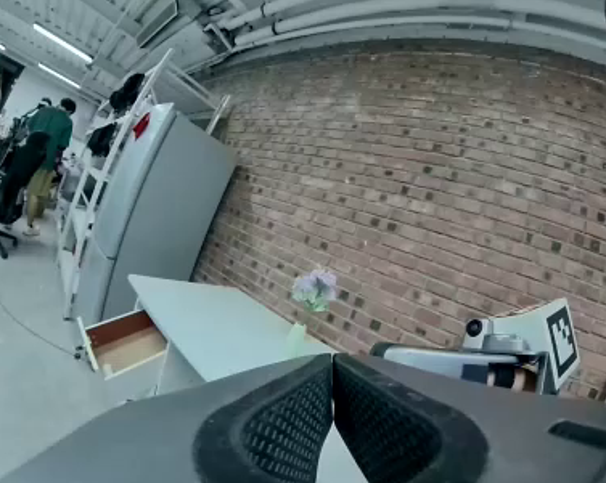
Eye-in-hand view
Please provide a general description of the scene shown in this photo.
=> The photo shows an indoor workspace with a brick wall, pipes along the ceiling and a tall grey appliance resembling a refrigerator beside a white shelving rack. A pale table with an open drawer and pale purple flowers stands near the wall, and a person is visible in the background on the left. Dark gripper fingers with textured pads occupy the bottom of the view.
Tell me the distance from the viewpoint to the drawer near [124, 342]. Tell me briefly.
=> Close to 0.87 m.
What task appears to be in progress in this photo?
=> Unclear; possibly opening or closing a drawer.
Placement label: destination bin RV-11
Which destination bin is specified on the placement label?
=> The specified destination bin is RV-11.
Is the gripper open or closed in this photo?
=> It appears closed, or nearly so.
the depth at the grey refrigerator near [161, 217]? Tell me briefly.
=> Somewhere near 1.29 m.
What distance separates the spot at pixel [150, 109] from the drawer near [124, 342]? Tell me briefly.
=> About 1.28 m apart.
